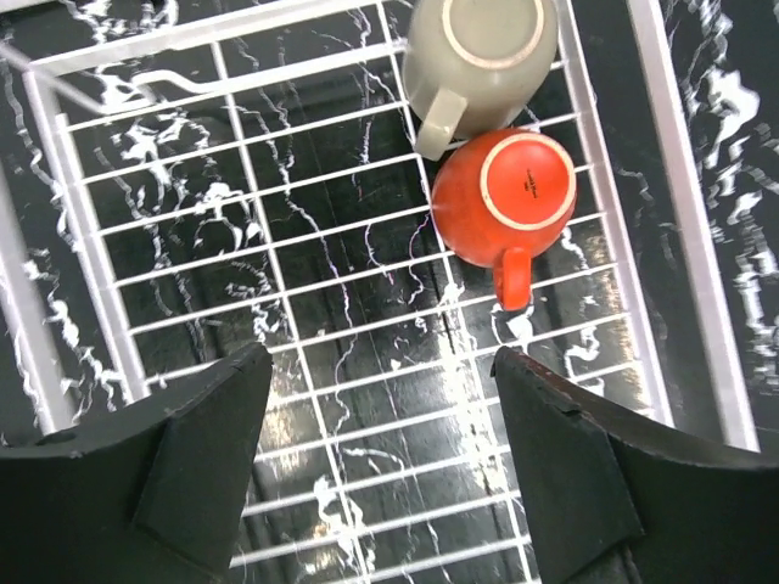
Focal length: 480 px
[INFO] gripper lateral delta to the cup at (480,55): right: 3.6 cm
[INFO] the dish rack at (338,542) offset left or right of the jaws: left: 3.1 cm
[INFO] remaining TCP advance to the cup at (480,55): 11.0 cm
